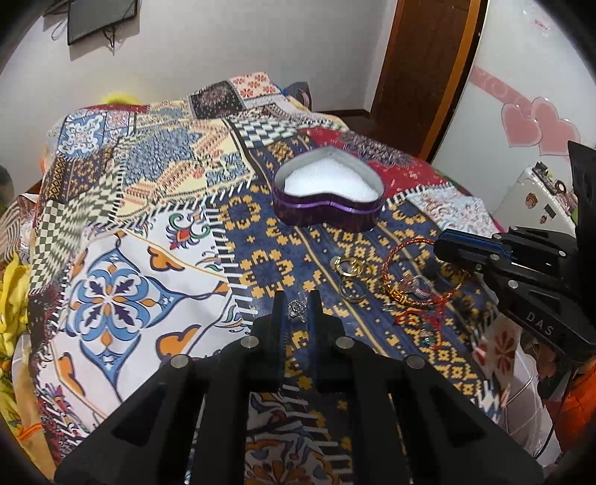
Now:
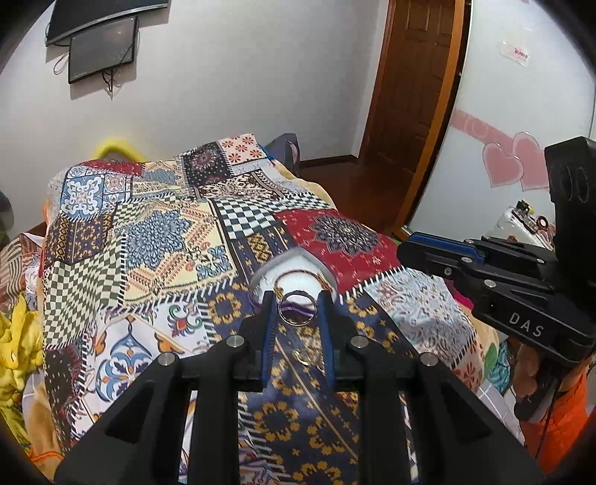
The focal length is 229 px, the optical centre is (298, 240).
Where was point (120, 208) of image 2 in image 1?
[122, 141]
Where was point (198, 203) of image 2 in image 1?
[209, 120]
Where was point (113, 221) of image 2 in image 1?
[113, 152]
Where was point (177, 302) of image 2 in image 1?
[180, 210]
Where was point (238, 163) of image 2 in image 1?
[251, 98]
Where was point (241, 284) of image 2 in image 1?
[261, 187]
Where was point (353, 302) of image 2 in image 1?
[397, 208]
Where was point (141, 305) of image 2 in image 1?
[135, 219]
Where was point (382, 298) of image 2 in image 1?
[428, 207]
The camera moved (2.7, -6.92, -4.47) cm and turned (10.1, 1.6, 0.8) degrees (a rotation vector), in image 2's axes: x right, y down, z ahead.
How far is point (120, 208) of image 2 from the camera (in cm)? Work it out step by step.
In image 1: (122, 141)
Lens distortion: too large to triangulate
Depth ~ 42.3 cm
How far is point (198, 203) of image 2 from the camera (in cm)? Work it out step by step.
In image 1: (209, 120)
Lens distortion: too large to triangulate
Depth ~ 39.2 cm
